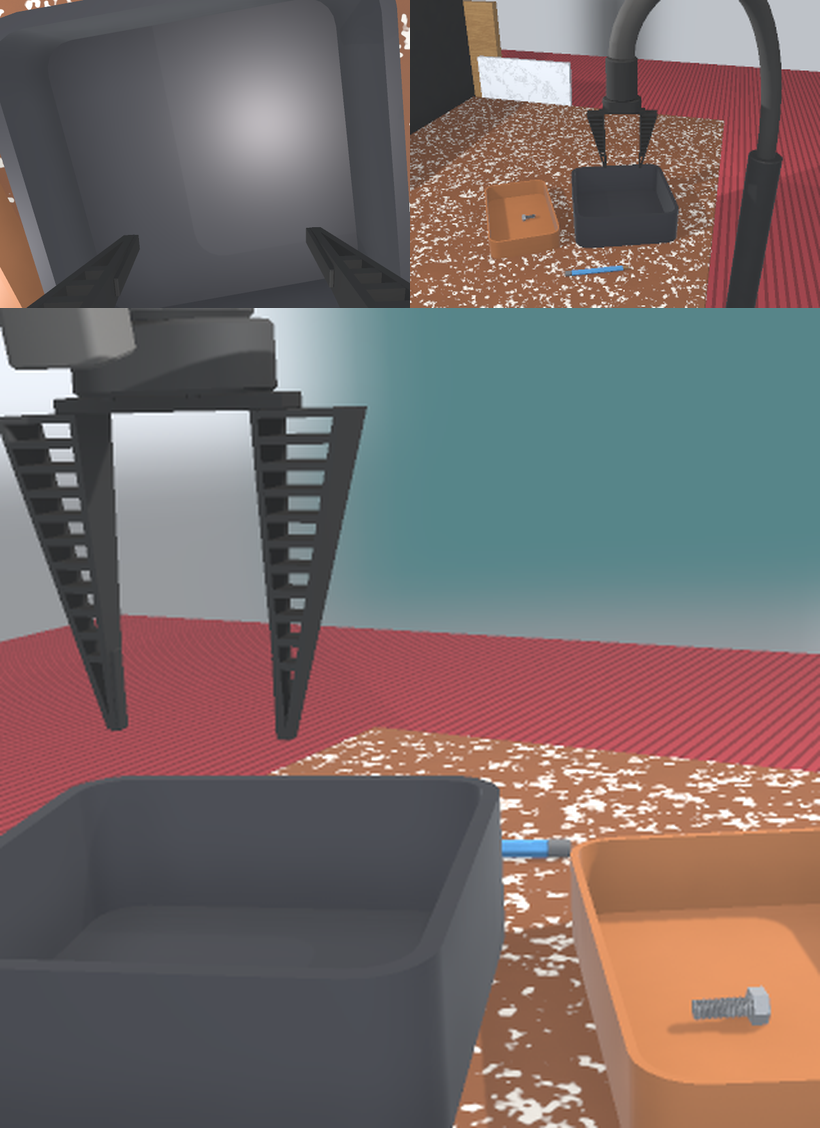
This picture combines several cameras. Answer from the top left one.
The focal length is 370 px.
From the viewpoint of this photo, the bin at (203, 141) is 10.2 inches away.
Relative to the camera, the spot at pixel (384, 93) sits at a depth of 7.5 inches.
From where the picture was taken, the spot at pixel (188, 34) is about 9.6 inches away.
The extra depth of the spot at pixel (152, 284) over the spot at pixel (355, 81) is 2.3 inches.
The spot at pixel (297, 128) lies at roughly 10.1 inches from the camera.
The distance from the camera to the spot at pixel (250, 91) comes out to 9.9 inches.
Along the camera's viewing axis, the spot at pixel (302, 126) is 10.1 inches out.
